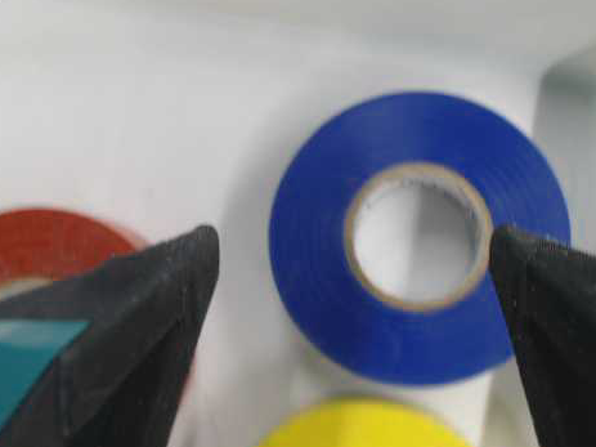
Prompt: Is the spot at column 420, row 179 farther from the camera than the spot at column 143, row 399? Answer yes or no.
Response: yes

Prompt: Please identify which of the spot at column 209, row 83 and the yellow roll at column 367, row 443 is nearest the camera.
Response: the yellow roll at column 367, row 443

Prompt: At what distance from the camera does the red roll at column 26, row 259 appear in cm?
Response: 20.7 centimeters

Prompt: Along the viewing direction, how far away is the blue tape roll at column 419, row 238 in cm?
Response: 21.5 centimeters

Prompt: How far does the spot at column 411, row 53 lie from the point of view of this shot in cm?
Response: 22.1 centimeters

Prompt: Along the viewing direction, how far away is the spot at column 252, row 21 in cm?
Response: 22.6 centimeters

